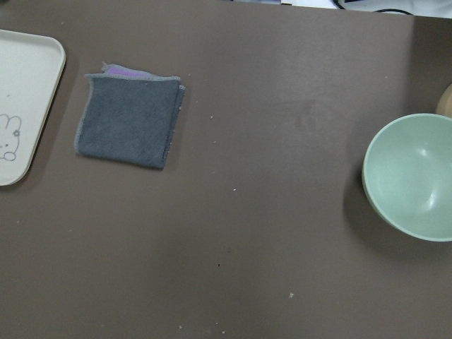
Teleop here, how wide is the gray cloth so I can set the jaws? Roughly 12.5 cm.
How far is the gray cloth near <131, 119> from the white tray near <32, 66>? It comes to 18.3 cm.
